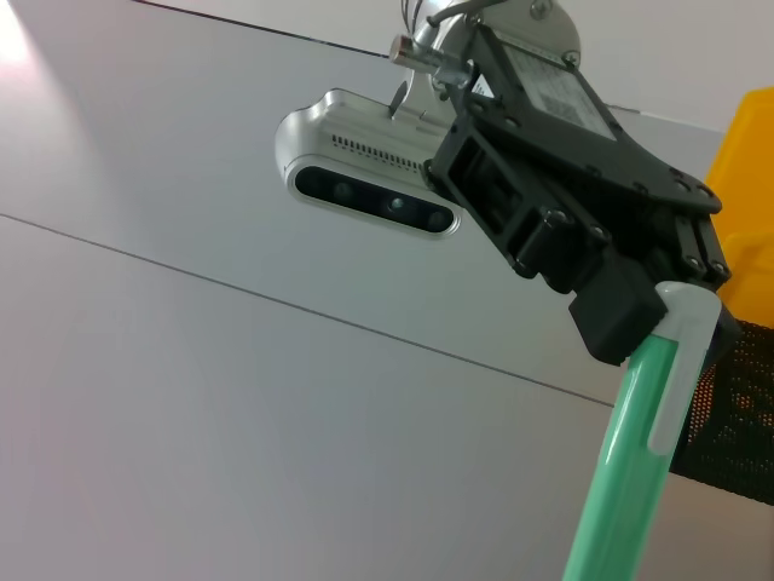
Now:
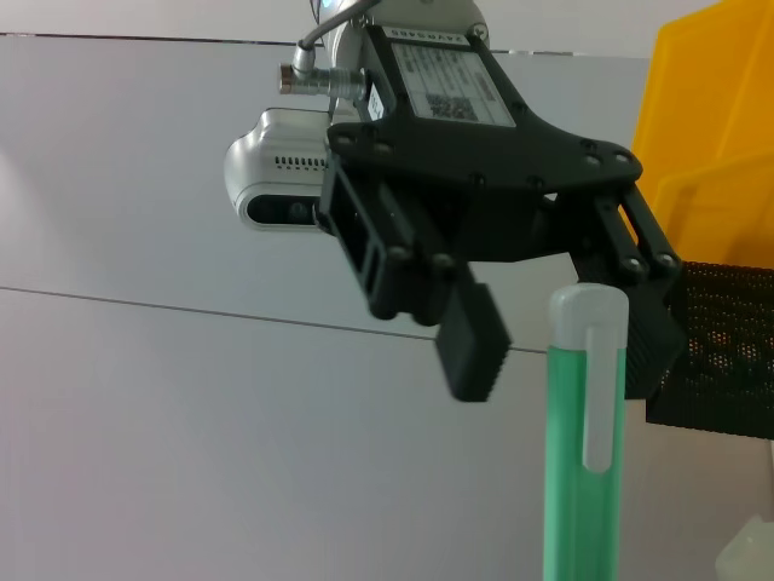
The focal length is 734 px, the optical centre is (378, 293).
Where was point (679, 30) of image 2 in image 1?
[765, 98]
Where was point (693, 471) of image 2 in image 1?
[691, 532]
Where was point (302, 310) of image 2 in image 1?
[334, 299]
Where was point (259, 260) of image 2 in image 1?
[301, 243]
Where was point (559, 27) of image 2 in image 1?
[633, 81]
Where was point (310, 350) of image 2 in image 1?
[335, 338]
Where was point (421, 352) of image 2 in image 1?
[443, 363]
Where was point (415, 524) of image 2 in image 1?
[408, 527]
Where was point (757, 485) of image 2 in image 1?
[752, 558]
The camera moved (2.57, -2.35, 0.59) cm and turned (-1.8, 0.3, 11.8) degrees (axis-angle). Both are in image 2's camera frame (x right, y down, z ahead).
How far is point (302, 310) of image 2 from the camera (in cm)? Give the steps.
In image 1: (334, 299)
Lens distortion: small
Without the rotation = (334, 299) rotated by (1.8, -0.3, -11.8) degrees = (330, 285)
Parallax in x = 330 − 302 = 28 px
Pixels from centre = 330 − 378 = -48 px
Depth = (focal length × move right − pixels from centre × move ahead) ÷ parallax = (734 × 2.57 − (-48) × 0.59) ÷ 28 = (1886.38 − (-28.32)) ÷ 28 = 1914.7 ÷ 28 = 68.4 cm
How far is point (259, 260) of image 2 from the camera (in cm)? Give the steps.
In image 1: (301, 243)
Lens distortion: small
Without the rotation = (301, 243) rotated by (1.8, -0.3, -11.8) degrees = (286, 237)
Parallax in x = 286 − 259 = 27 px
Pixels from centre = 286 − 378 = -92 px
Depth = (focal length × move right − pixels from centre × move ahead) ÷ parallax = (734 × 2.57 − (-92) × 0.59) ÷ 27 = (1886.38 − (-54.28)) ÷ 27 = 1940.66 ÷ 27 = 71.9 cm
